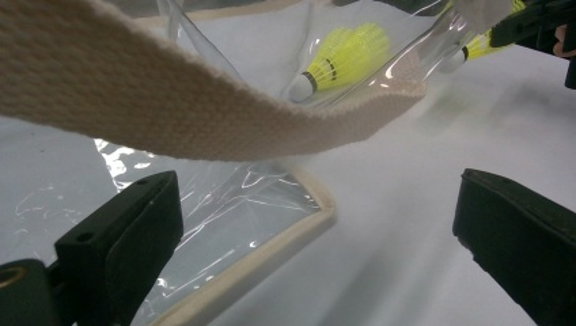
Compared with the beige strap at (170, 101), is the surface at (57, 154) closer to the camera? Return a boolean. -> False
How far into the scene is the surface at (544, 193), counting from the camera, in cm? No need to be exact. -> 23cm from the camera.
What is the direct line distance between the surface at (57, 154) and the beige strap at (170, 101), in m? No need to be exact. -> approx 0.21m
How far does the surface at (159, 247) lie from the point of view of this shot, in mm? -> Its depth is about 78mm.
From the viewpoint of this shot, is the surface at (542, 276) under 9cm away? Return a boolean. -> True
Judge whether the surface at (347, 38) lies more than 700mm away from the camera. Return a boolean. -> False
